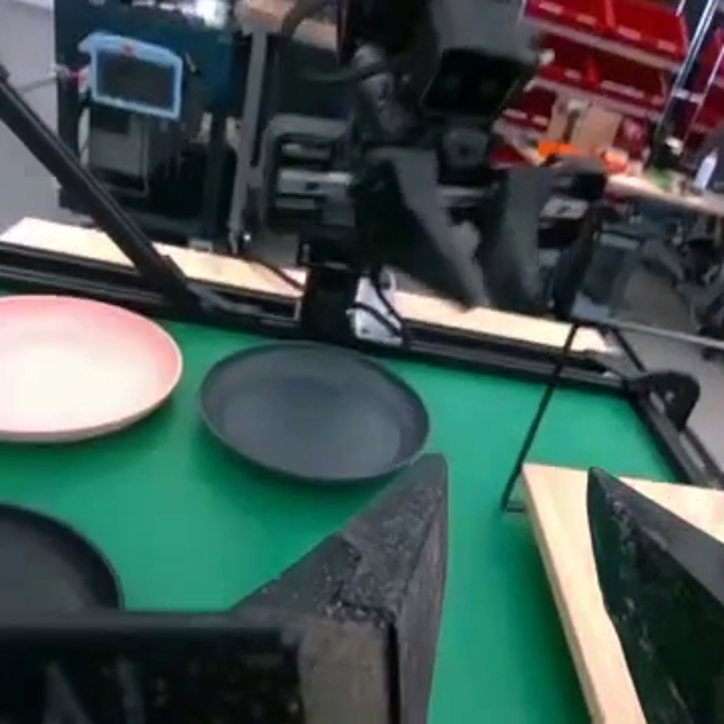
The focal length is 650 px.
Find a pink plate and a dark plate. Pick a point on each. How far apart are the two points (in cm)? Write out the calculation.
Pink plate: at (37, 363), depth ≈ 51.3 cm
Dark plate: at (314, 411), depth ≈ 56.2 cm
Difference across the image ≈ 21.6 cm
Depth difference = 56.2 - 51.3 = 4.9 cm
Straight-line distance = sqrt(difference across the image^2 + depth difference^2) = sqrt(21.6^2 + 4.9^2) = 22.1 cm
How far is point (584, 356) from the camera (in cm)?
78.0
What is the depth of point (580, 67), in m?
3.392
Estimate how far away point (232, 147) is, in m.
2.632
